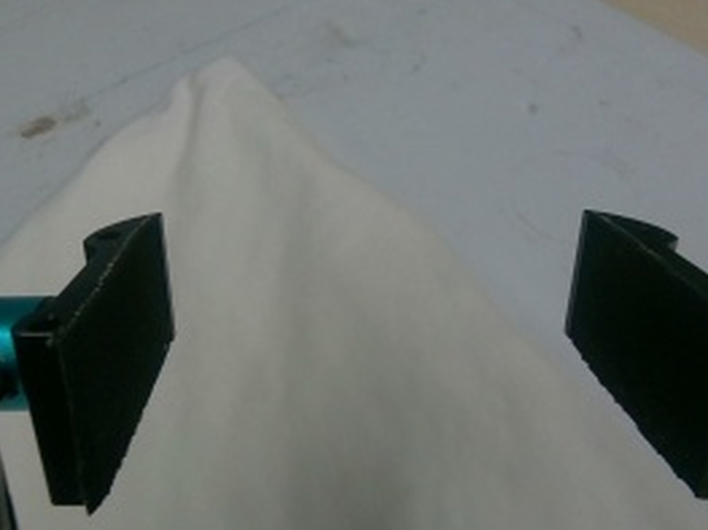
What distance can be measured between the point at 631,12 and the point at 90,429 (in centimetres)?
36.1

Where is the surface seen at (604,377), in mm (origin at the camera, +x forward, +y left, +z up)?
(97, -40, -18)

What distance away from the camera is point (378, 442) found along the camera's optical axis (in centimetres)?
18.2

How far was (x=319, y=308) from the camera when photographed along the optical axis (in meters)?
0.211

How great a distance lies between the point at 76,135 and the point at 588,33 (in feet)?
0.848

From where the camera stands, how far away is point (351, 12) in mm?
320

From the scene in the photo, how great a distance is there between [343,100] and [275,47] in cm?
5.8

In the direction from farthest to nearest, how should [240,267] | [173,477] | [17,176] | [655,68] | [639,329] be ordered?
[655,68], [17,176], [240,267], [173,477], [639,329]

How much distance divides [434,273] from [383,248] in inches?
0.85

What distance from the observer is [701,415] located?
7.8 cm

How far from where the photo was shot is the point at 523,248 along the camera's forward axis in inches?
8.83

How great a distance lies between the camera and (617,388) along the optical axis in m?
0.094

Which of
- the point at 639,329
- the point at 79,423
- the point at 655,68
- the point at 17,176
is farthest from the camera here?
the point at 655,68

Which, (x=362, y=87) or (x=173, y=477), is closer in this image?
(x=173, y=477)

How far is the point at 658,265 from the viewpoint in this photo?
85mm

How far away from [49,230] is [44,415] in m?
0.190

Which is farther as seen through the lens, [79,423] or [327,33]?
[327,33]

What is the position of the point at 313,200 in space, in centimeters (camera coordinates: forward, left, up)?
(24.1, 1.7, 2.7)

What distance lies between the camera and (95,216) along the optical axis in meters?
0.235

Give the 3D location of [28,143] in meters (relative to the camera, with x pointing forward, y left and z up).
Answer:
(0.264, 0.154, 0.057)

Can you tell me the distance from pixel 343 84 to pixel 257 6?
3.48 inches

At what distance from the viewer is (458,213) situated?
235 millimetres

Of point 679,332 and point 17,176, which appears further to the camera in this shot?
point 17,176
